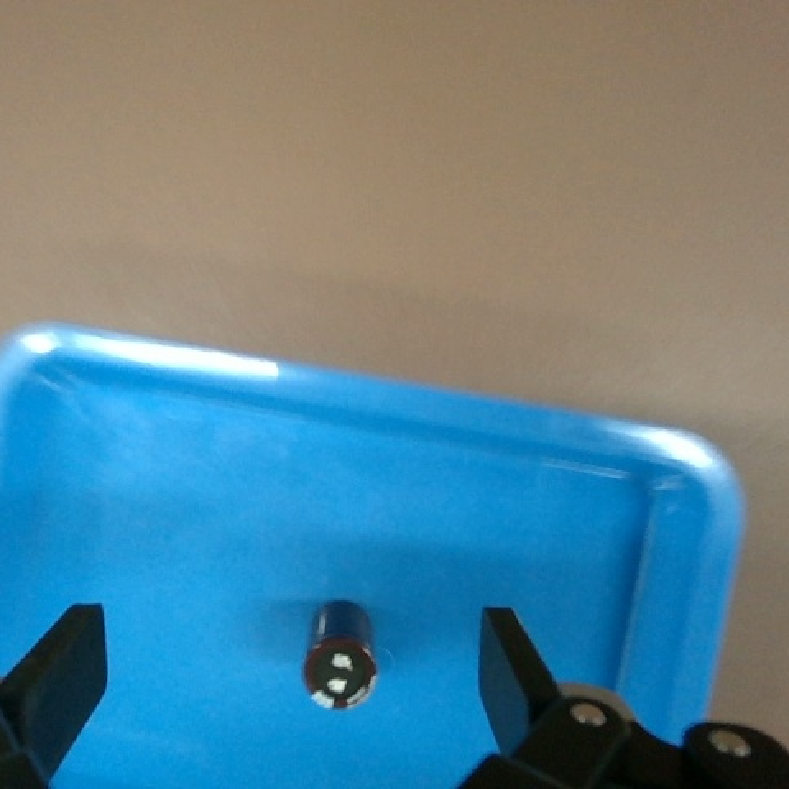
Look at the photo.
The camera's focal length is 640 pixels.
how far ahead along the gripper direction is the blue tray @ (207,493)
=> approx. 0.136 m
Find the left/right offset of the blue tray relative to the tips of the gripper.
=> left: 0.048 m
Could you work out how far sideways the hand has to go to line up with the capacitor?
=> right: 0.013 m
How far should the fingers shift up or down, in the wrist frame, to be in line with the capacitor?
=> down: 0.054 m
So how far away from us is the capacitor in this picture?
=> approx. 0.253 m
